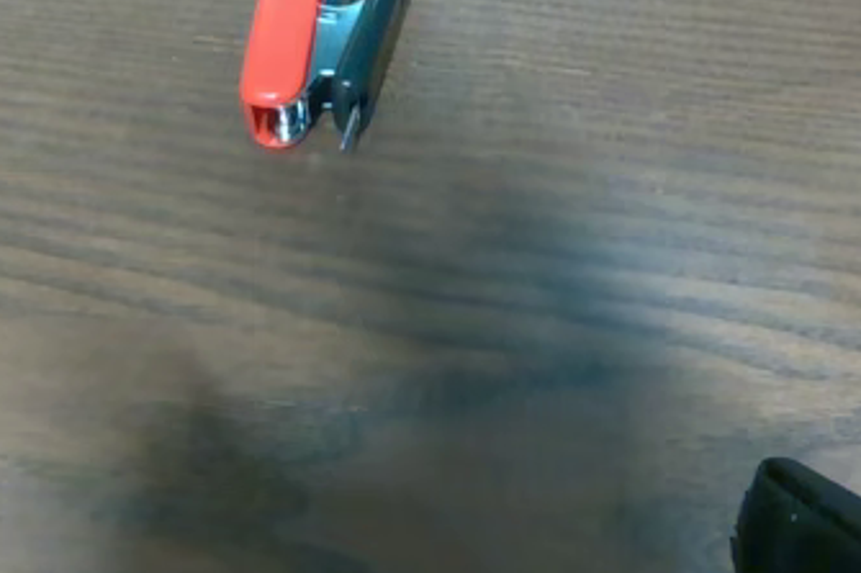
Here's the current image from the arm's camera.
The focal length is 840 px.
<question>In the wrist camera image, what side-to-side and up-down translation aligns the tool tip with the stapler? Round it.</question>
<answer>0cm to the left; 2cm up.</answer>
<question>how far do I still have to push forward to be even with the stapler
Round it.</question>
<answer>13cm.</answer>
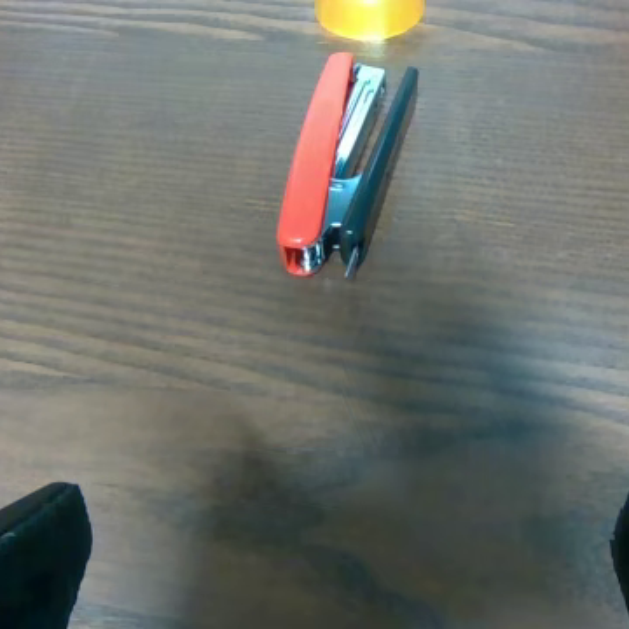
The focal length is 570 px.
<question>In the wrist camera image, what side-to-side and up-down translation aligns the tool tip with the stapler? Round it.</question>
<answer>0cm to the left; 2cm up.</answer>
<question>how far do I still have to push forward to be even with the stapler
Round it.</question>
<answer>13cm.</answer>
